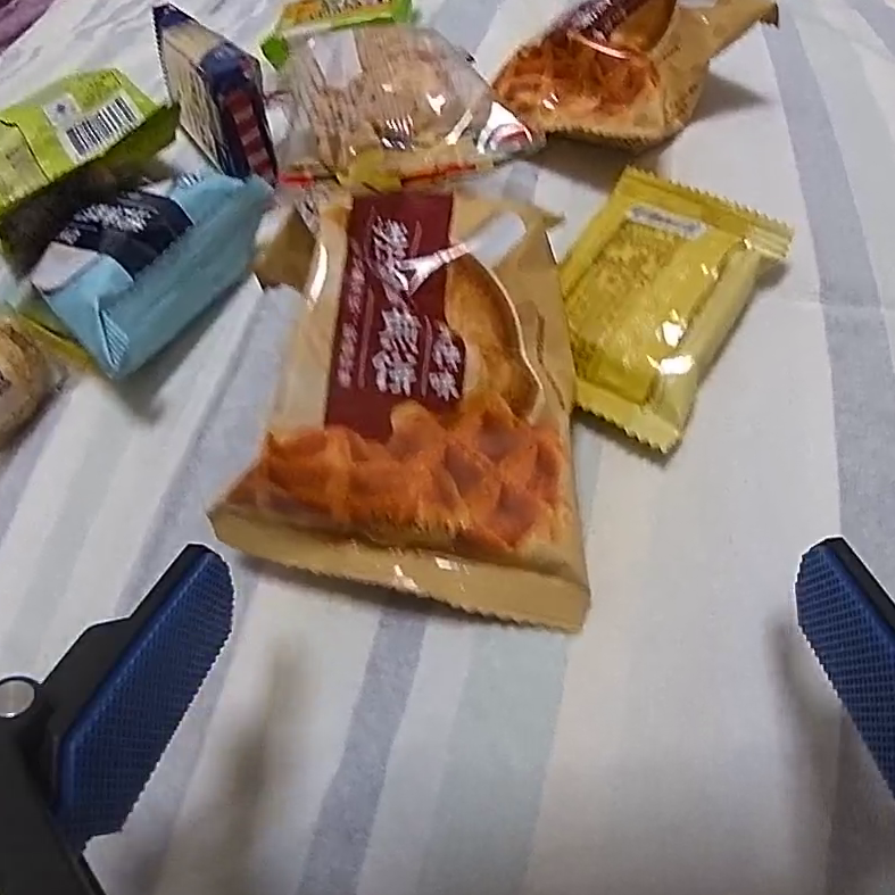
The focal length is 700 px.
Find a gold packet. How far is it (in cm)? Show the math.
Position in the image: (663, 272)
Edge pixels: (569, 252), (725, 340)
Apparent size = √((725 - 569)² + (340 - 252)²) = 179 px
Actual size ≈ 4.7 cm
Depth = focal length × actual size / apparent size = 700 × 4.7 / 179 = 18.4 cm
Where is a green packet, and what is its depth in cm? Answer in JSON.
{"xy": [57, 149], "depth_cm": 20.4}
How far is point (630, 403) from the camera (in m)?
0.160
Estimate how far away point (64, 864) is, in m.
0.039
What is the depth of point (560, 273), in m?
0.181
